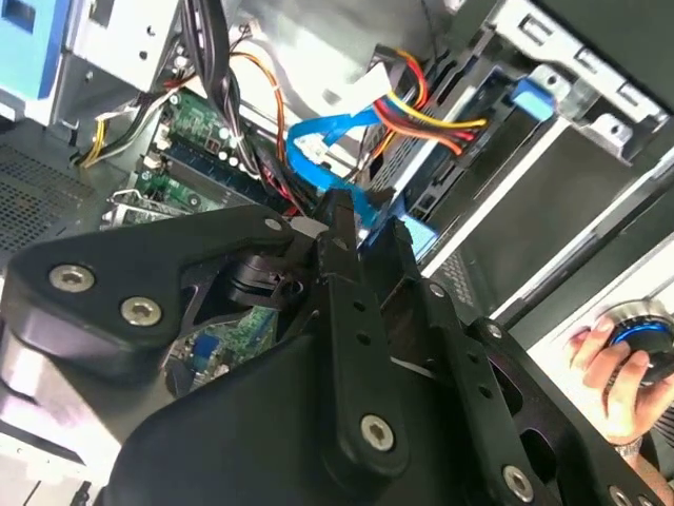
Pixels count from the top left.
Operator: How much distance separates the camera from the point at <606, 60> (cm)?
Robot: 14.7 centimeters
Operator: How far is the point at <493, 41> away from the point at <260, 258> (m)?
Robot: 0.153 meters
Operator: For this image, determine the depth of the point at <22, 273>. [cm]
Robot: 6.3 centimeters
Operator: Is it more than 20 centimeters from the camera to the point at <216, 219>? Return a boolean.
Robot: False
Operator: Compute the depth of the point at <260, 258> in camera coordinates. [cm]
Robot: 10.7 centimeters
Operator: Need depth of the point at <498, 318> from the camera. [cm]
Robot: 21.4 centimeters
